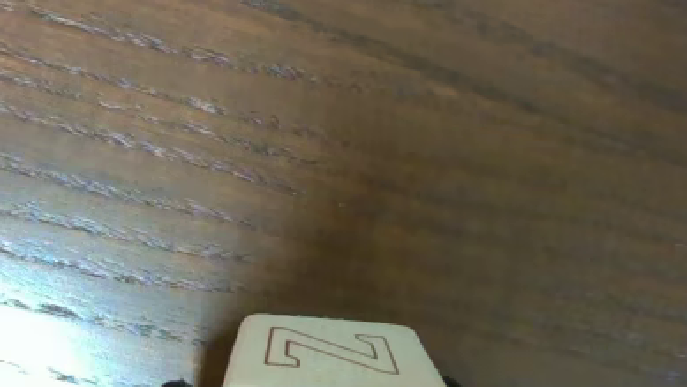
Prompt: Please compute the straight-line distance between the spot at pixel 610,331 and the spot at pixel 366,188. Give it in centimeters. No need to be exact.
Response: 5 centimeters

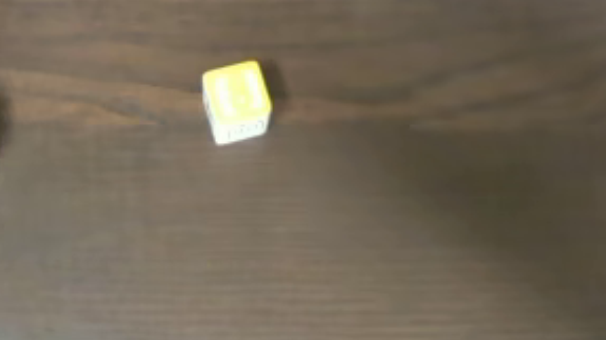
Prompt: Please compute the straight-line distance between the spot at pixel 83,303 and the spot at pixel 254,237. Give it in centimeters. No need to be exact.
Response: 10 centimeters

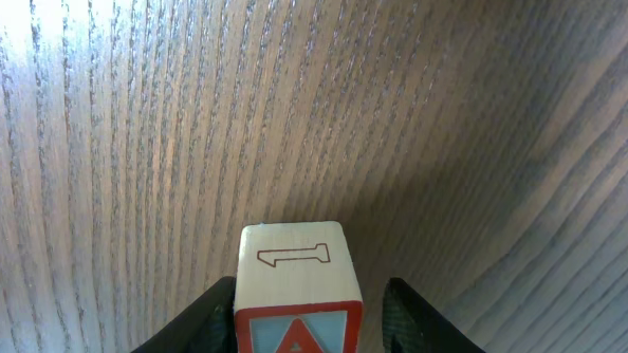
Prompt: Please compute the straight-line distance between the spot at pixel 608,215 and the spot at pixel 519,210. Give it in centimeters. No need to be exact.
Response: 3 centimeters

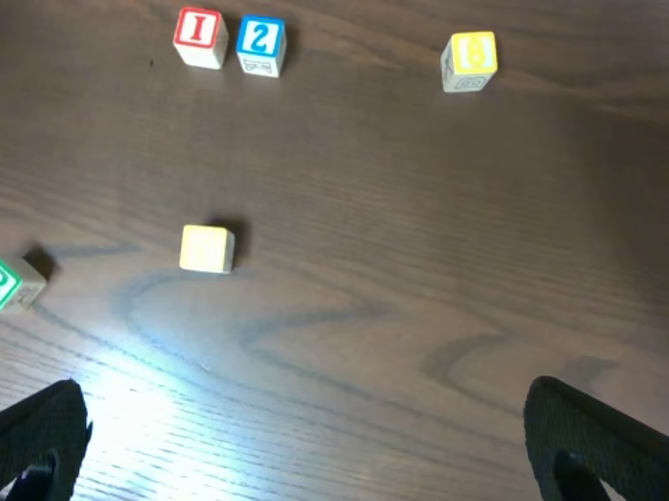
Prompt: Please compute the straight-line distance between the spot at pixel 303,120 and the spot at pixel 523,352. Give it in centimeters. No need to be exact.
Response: 23 centimeters

